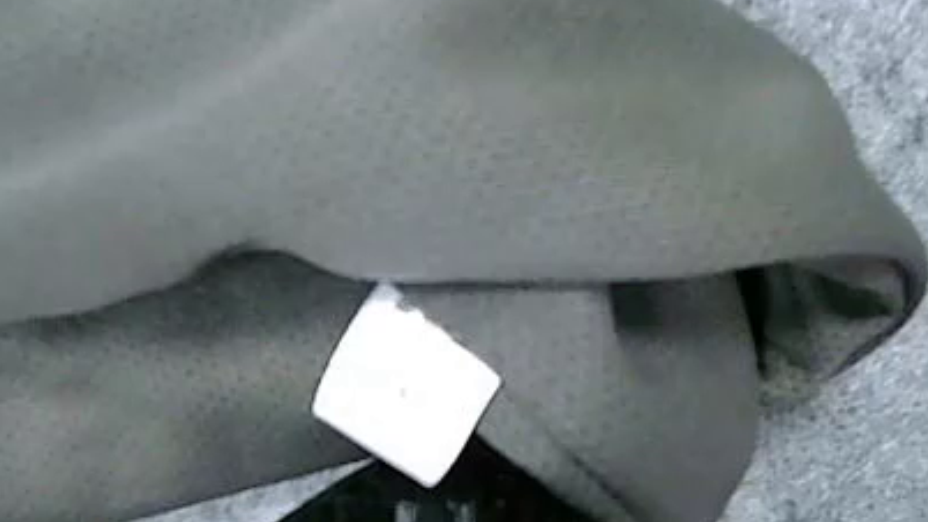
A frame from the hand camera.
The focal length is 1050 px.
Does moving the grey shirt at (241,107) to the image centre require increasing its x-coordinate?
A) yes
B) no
A
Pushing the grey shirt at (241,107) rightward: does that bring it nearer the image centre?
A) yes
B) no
A
